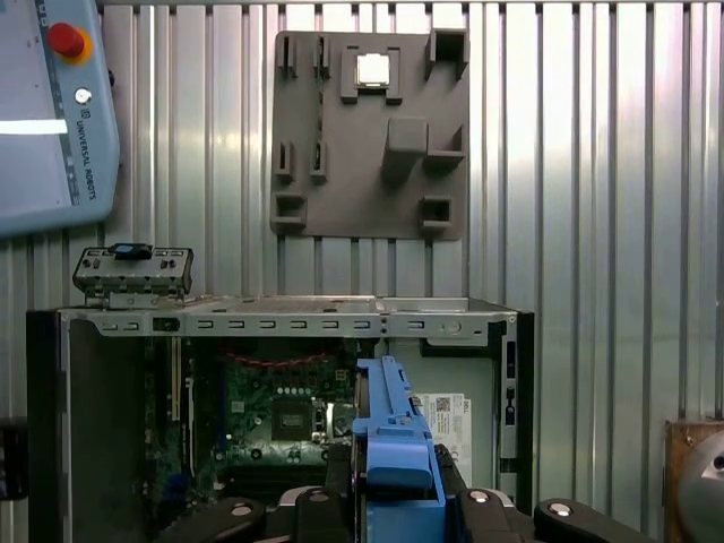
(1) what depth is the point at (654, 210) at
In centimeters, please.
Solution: 47.9 cm
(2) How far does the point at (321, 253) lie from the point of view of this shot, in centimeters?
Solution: 48.3 cm
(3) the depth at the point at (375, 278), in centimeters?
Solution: 48.2 cm
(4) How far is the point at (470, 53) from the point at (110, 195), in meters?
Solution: 0.396 m
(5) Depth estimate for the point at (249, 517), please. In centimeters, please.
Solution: 10.0 cm
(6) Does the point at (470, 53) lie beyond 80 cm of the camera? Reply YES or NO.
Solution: NO
